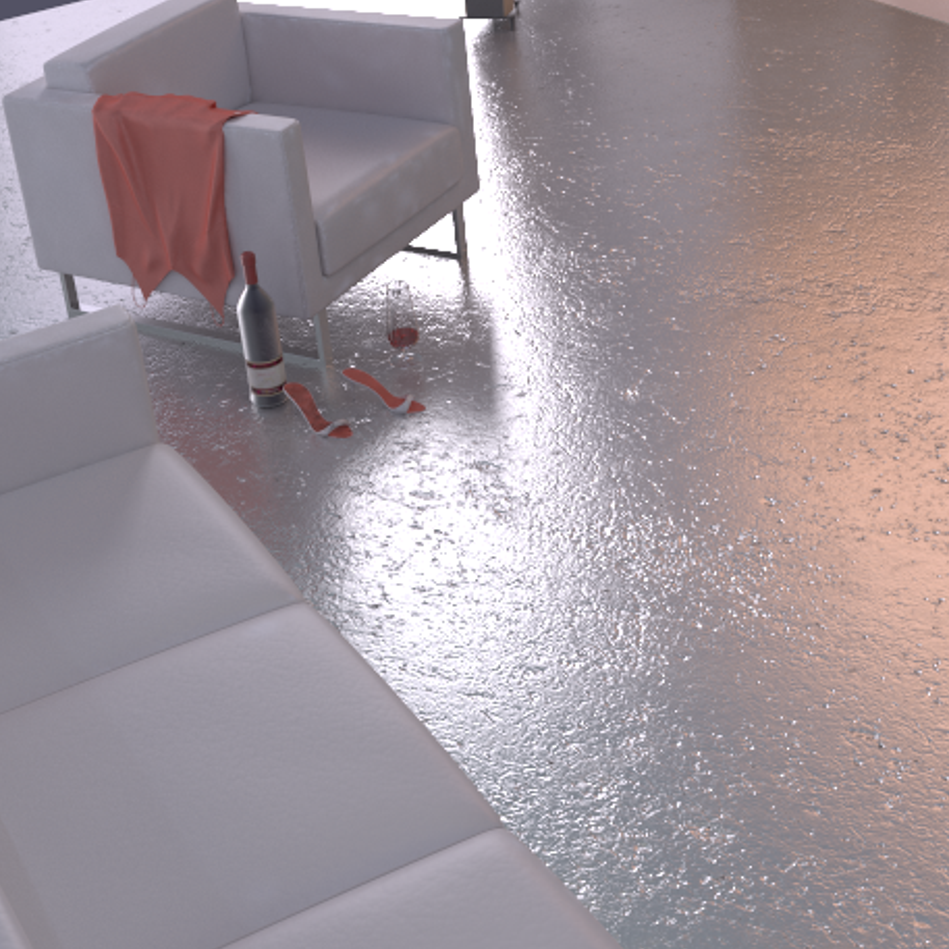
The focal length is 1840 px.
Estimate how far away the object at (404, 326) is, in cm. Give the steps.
Edge pixels: (398, 279), (405, 363)
True size ≈ 23.0 cm
Size in the image = √((405 − 398)² + (363 − 279)²) = 84 px
Distance = focal length × true size ÷ size in the image = 1840 × 23.0 ÷ 84 = 503.8 cm
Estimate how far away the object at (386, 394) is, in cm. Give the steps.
Edge pixels: (342, 369), (422, 413)
True size ≈ 24.1 cm
Size in the image = √((422 − 342)² + (413 − 369)²) = 91 px
Distance = focal length × true size ÷ size in the image = 1840 × 24.1 ÷ 91 = 487.3 cm
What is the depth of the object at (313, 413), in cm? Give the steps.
Edge pixels: (286, 382), (349, 437)
True size ≈ 21.8 cm
Size in the image = √((349 − 286)² + (437 − 382)²) = 84 px
Distance = focal length × true size ÷ size in the image = 1840 × 21.8 ÷ 84 = 477.5 cm
